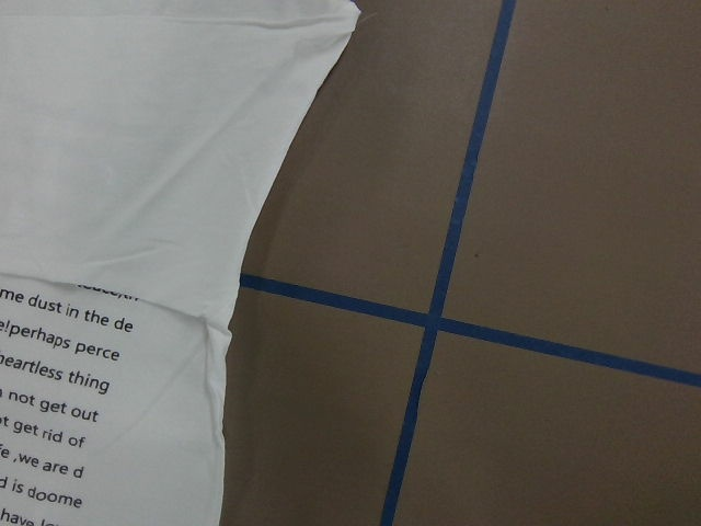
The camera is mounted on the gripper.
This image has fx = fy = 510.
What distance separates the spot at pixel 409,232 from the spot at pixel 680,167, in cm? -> 21.9 centimeters
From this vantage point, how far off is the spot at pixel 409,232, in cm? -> 38.1 centimeters
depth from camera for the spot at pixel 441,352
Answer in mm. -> 383 millimeters
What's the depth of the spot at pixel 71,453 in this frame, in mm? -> 366 millimeters
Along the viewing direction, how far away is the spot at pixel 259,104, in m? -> 0.373 meters
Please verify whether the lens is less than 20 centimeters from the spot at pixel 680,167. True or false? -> false
